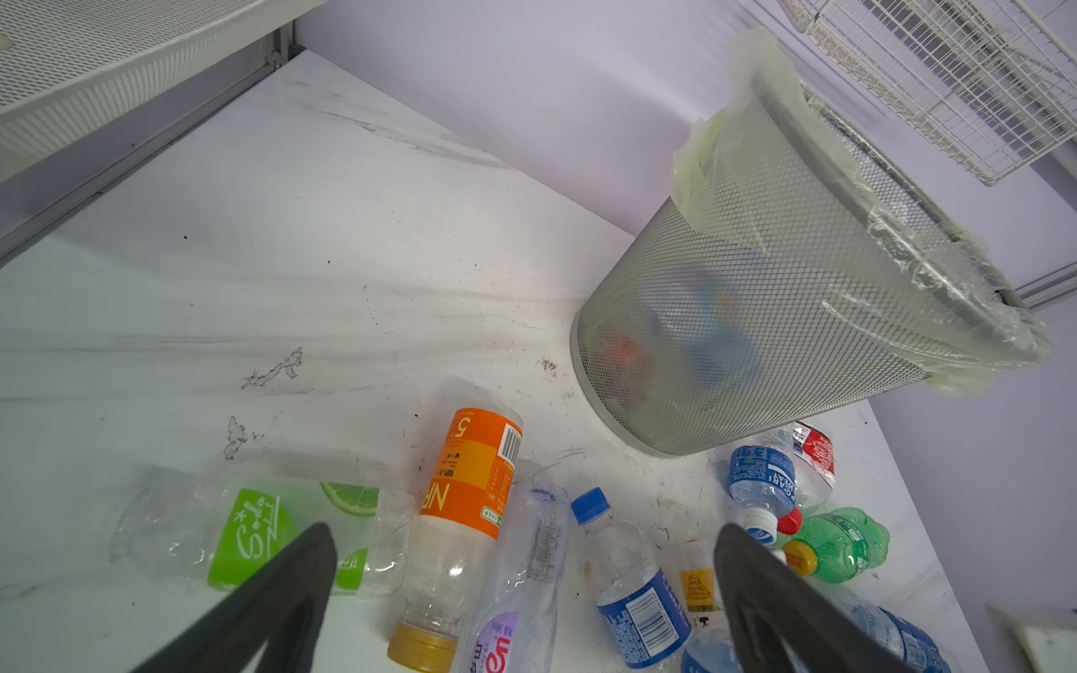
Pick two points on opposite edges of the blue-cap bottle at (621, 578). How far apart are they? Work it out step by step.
Physical size ~ 5.6 cm
Endpoints: (592, 592), (657, 562)
Size in pixels = sqrt((657 - 592)**2 + (592 - 562)**2) = 72 px
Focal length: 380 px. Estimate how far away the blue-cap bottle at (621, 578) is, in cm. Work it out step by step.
Distance from the camera = focal length * physical size / size in pixels = 380 * 5.6 / 72 = 29.6 cm
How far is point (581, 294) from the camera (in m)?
0.509
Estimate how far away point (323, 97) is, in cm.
47.5
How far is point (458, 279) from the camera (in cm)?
42.6
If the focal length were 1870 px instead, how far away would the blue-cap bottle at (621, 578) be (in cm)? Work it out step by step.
Distance from the camera = focal length * physical size / size in pixels = 1870 * 5.6 / 72 = 145.4 cm
